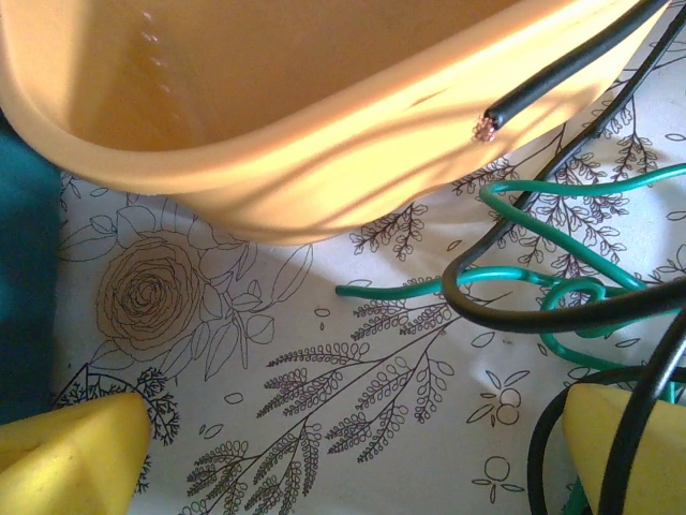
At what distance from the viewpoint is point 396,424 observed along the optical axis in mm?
106

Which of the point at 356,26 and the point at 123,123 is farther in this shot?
the point at 356,26

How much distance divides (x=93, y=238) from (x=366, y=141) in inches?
4.61

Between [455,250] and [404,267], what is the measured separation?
0.049ft

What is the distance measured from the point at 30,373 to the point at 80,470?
61 millimetres

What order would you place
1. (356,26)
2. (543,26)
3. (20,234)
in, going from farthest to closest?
(356,26)
(20,234)
(543,26)

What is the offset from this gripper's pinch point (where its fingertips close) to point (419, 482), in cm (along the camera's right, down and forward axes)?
(1.6, 2.0, 0.7)

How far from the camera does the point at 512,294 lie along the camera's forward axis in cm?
11.1

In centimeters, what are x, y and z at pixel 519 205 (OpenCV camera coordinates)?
(4.9, -1.5, 11.8)

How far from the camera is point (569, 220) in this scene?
0.11 meters

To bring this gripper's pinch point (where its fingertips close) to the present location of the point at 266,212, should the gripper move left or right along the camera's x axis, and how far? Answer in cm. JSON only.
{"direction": "left", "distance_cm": 1.9}

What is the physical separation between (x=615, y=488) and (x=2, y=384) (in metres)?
0.14

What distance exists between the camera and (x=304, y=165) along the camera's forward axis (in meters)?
0.07

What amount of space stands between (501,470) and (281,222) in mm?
79

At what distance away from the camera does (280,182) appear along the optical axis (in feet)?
0.25

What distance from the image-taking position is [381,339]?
114 millimetres

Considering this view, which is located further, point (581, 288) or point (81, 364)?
point (81, 364)

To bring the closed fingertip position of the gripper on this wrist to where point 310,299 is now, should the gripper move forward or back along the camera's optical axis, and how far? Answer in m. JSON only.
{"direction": "forward", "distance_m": 0.028}

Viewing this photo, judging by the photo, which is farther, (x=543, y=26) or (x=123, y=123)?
(x=123, y=123)

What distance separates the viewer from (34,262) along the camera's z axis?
0.13m

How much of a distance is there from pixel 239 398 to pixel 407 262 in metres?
0.06

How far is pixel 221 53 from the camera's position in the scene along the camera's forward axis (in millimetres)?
157

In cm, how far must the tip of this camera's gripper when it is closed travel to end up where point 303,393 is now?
2.4

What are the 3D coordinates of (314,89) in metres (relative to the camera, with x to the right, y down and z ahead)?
(-0.011, -0.058, 0.142)

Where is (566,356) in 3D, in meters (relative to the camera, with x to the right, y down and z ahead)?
(0.054, 0.024, 0.103)

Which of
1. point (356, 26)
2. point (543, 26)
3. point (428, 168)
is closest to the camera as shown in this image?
point (543, 26)

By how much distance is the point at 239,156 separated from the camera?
0.203 ft
